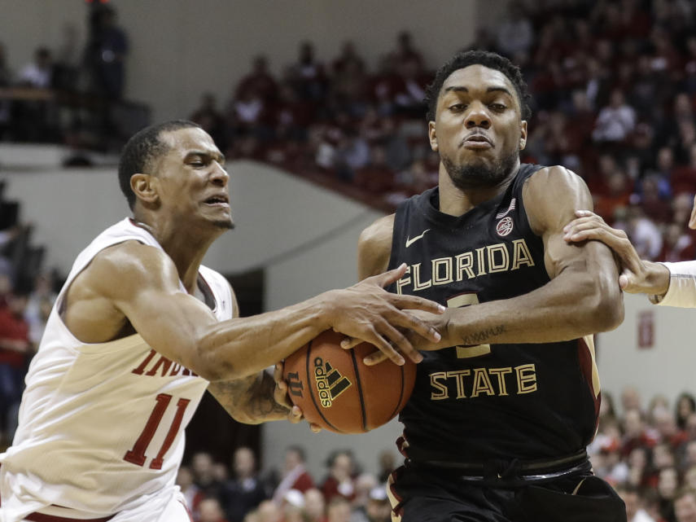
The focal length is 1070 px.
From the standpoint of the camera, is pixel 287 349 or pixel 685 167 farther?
pixel 685 167

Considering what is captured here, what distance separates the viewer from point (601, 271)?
3.45 metres

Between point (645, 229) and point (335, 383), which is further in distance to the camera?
point (645, 229)

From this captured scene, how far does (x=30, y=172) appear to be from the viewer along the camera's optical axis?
16.3m

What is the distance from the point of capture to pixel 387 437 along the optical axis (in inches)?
510

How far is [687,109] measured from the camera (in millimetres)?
13013

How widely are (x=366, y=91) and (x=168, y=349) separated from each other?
14.9 m

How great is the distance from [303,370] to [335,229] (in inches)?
424

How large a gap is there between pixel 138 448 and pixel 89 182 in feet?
40.5

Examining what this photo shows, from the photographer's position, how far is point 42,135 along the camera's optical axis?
1704 centimetres

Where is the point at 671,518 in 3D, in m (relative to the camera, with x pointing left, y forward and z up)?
(-2.35, 7.81, -1.87)

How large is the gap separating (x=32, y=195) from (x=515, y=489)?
1371 cm

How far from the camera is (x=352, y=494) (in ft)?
35.9

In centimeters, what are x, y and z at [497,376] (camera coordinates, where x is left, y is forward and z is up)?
(-51, 368, -40)

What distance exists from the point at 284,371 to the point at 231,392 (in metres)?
0.72

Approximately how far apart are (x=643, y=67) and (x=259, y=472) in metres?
7.71

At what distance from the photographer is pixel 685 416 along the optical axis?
30.9ft

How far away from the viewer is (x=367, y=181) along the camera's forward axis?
15065 millimetres

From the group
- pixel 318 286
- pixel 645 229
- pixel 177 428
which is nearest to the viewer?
pixel 177 428

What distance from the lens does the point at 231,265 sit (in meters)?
15.3

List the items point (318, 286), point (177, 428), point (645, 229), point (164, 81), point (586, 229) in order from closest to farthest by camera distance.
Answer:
point (586, 229) → point (177, 428) → point (645, 229) → point (318, 286) → point (164, 81)

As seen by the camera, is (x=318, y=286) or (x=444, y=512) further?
(x=318, y=286)

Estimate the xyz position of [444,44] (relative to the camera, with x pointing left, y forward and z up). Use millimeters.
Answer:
(-1709, 18969, 3821)
